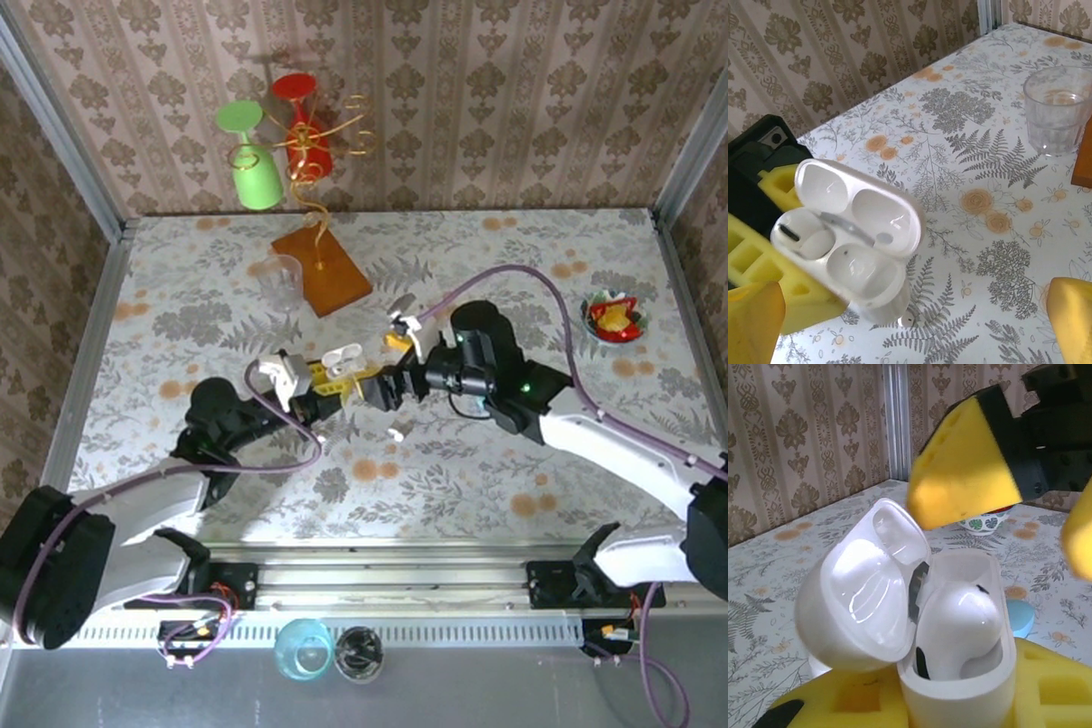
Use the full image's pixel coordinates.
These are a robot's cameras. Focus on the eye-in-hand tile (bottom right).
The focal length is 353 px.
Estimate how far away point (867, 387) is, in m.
0.78
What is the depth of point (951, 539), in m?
0.59
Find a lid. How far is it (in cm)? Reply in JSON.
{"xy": [854, 602], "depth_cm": 5.7}
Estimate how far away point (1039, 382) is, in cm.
16.8
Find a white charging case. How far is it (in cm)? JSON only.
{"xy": [962, 692], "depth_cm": 5.4}
